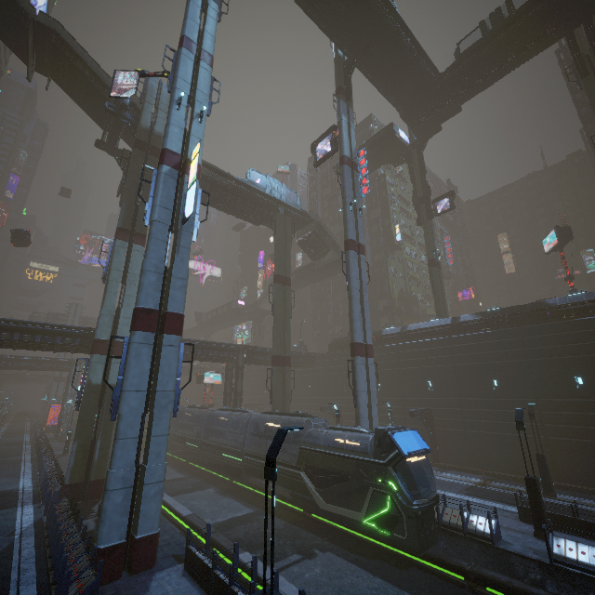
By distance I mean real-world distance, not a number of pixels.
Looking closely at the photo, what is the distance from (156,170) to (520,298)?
283 ft

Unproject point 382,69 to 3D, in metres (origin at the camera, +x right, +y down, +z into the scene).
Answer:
(9.60, -25.75, 33.56)

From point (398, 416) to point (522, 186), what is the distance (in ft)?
264

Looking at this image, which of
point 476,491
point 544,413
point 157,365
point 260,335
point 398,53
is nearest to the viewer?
point 157,365

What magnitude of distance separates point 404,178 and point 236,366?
55460mm

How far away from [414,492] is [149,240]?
17531 mm

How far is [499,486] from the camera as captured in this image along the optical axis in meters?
21.3

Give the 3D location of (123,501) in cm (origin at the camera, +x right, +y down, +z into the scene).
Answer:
(-669, 783, 1141)

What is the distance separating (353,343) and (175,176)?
54.3 ft

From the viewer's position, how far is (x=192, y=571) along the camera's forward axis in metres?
11.1

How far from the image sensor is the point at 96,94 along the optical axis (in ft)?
91.2

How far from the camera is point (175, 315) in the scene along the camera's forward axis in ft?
47.1

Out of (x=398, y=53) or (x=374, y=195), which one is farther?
(x=374, y=195)

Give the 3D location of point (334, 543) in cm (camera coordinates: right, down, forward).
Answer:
(194, 1300, 1573)

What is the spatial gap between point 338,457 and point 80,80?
38117 millimetres

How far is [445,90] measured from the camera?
118 feet

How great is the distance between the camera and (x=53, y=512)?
14.3 meters

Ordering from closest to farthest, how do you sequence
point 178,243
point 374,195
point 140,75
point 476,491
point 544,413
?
point 178,243 < point 140,75 < point 476,491 < point 544,413 < point 374,195

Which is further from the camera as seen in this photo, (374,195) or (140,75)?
(374,195)

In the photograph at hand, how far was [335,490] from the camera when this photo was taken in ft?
53.5

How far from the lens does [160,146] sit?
27906mm

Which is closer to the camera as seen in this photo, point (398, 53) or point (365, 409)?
point (365, 409)

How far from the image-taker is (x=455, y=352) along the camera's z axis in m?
29.7
